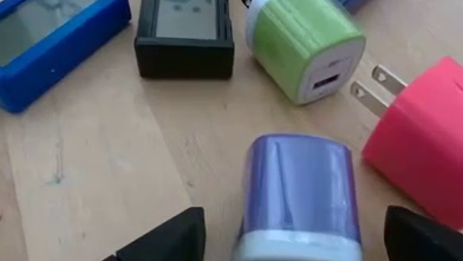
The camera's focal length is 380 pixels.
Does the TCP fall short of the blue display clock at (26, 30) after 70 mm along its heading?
no
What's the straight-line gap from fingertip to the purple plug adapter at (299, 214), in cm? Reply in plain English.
The gap from the gripper tips to the purple plug adapter at (299, 214) is around 2.3 cm.
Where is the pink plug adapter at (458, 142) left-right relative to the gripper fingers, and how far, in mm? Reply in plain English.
Laterally, the pink plug adapter at (458, 142) lies away from the gripper tips by 43 mm right.
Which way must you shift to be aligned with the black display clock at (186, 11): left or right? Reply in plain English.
In the photo, the black display clock at (186, 11) is found to the left of the gripper.
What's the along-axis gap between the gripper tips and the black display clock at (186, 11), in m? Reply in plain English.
To be level with the black display clock at (186, 11), the gripper must still advance 0.061 m.
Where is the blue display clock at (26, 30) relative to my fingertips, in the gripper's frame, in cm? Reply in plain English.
In gripper coordinates, the offset from the fingertips to the blue display clock at (26, 30) is 9.1 cm left, 5.0 cm up and 4.4 cm forward.
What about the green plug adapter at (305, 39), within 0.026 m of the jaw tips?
no
